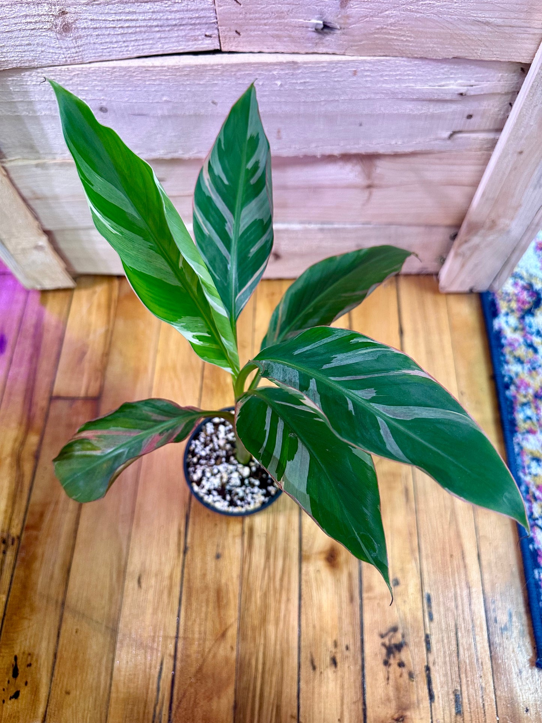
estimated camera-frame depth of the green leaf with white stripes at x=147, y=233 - 22.0 inches
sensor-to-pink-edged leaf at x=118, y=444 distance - 25.3 inches
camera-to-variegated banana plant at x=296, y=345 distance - 20.6 inches
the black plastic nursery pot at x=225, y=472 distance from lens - 31.8 inches
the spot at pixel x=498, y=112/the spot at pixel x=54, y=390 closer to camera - the spot at pixel x=498, y=112
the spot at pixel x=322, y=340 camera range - 20.1 inches
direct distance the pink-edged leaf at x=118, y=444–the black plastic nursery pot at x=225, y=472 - 7.7 inches
